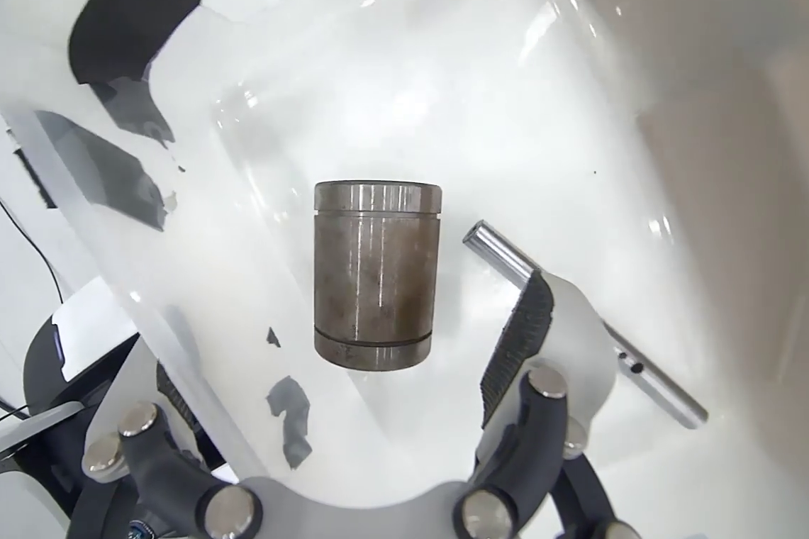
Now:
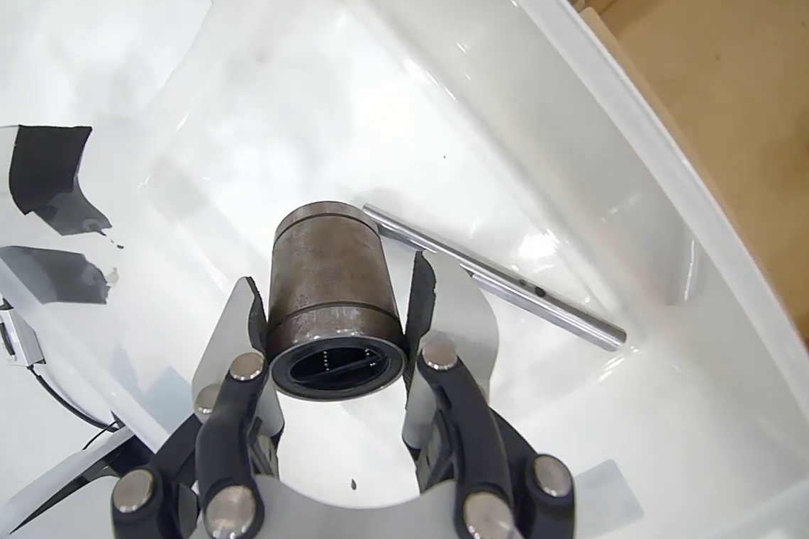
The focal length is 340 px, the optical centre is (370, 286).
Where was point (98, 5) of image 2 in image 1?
out of view
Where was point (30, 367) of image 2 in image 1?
out of view
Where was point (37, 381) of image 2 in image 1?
out of view
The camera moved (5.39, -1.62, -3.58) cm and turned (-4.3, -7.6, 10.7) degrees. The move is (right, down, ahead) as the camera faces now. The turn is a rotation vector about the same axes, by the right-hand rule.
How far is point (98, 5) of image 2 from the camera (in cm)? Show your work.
Match in image 1: out of view, so can't triangulate
Estimated depth ≈ 18.1 cm
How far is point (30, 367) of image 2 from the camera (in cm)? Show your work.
Match in image 1: out of view, so can't triangulate
Estimated depth ≈ 131.9 cm
